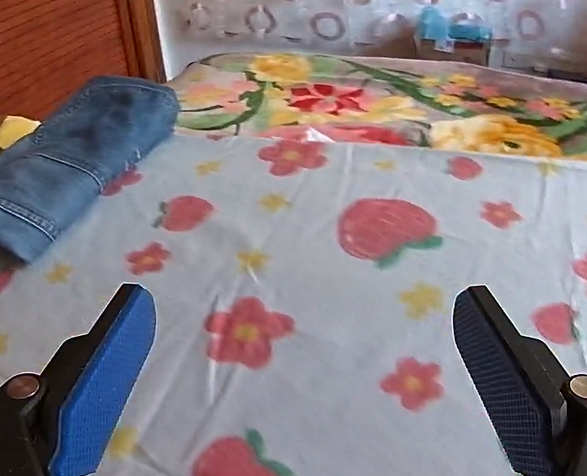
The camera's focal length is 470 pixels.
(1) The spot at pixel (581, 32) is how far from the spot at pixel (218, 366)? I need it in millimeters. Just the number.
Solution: 2032
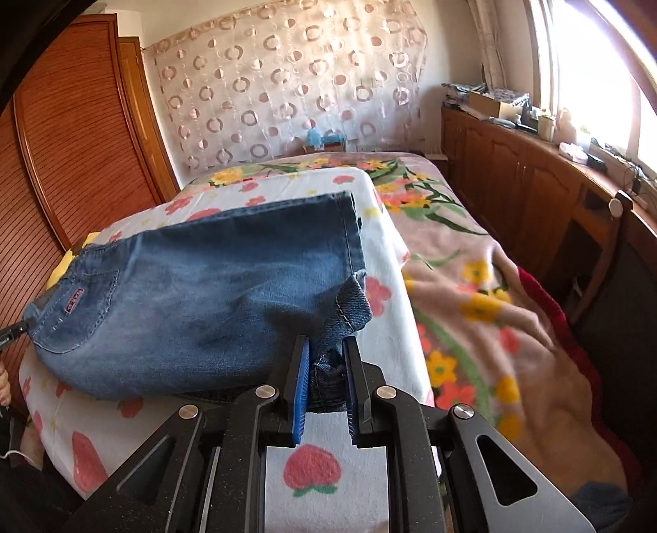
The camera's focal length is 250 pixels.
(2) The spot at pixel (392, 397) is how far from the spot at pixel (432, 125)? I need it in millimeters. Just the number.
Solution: 2201
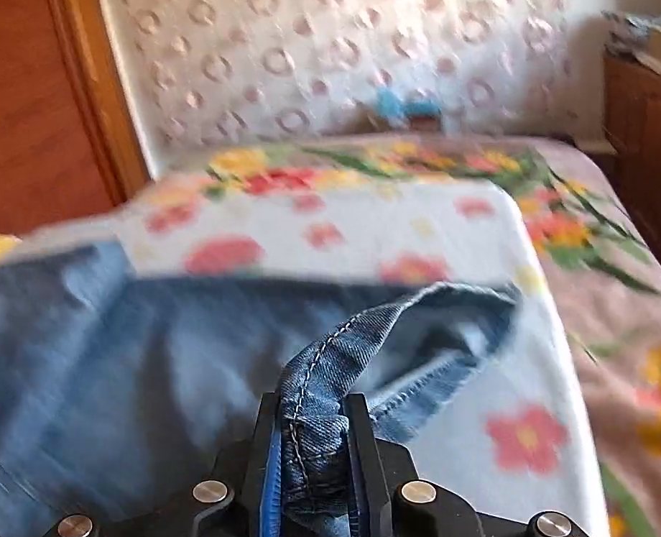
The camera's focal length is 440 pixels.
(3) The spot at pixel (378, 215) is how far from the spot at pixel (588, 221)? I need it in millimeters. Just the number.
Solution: 683
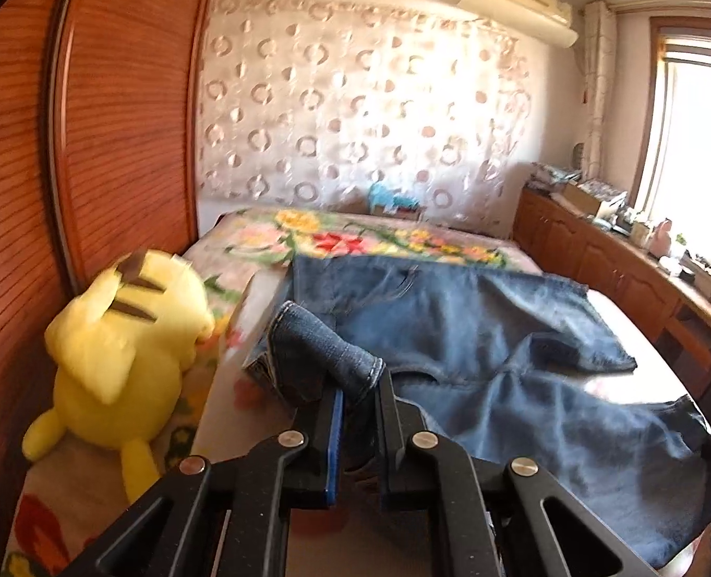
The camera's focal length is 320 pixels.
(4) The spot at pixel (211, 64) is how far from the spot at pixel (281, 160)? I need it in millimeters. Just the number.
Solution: 813
